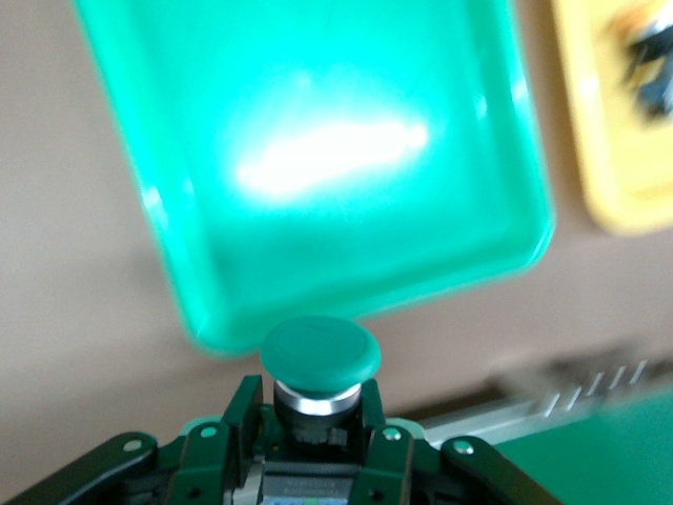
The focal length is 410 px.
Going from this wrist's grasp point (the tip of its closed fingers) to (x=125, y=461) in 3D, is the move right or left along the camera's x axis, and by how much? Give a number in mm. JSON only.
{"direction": "left", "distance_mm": 43}

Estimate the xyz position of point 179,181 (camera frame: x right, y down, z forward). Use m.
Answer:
(-0.106, -0.048, 0.268)

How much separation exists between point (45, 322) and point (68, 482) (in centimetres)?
22.9

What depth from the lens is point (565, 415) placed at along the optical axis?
0.245m

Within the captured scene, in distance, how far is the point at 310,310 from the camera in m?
0.276

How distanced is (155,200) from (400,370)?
206 mm

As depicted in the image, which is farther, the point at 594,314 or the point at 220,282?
the point at 594,314

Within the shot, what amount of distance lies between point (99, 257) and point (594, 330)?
0.366 m

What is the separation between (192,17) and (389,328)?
0.248 metres

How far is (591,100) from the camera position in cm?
26.3

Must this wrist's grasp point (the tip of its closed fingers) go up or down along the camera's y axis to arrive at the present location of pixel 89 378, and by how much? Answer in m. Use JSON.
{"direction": "down", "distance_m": 0.028}

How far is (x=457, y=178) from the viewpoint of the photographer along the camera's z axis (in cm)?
28.6

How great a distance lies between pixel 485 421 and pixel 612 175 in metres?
0.199

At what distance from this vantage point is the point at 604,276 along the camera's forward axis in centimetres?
30.6

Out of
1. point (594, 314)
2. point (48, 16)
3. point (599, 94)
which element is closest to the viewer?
point (48, 16)

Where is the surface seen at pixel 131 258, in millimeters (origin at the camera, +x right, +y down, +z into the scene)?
(-142, 3, 276)

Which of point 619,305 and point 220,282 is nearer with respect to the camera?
point 220,282

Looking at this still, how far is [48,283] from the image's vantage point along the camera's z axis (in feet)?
0.900

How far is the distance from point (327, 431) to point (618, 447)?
7.42 inches

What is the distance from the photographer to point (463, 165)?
0.934ft

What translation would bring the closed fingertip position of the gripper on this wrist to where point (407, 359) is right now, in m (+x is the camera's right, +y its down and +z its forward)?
(0.062, 0.018, 0.138)

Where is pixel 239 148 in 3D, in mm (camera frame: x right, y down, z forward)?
(-67, -71, 273)

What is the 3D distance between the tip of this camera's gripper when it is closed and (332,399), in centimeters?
4.2

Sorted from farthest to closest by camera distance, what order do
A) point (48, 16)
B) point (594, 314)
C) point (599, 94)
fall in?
point (594, 314)
point (599, 94)
point (48, 16)

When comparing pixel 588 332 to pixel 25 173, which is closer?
pixel 25 173

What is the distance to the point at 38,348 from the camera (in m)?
0.280

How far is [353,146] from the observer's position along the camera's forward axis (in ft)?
0.912
